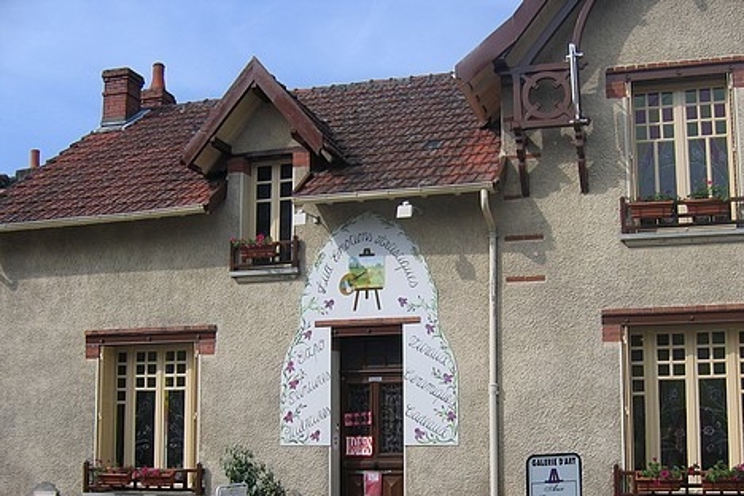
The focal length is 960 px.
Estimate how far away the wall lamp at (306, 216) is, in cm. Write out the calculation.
Endpoints: (292, 221), (321, 219)
True size ~ 37.6 cm
Apparent size = sqrt((321 - 292)**2 + (221 - 219)**2) = 29 px
Distance = focal length * true size / apparent size = 960 * 37.6 / 29 = 1244.7 cm
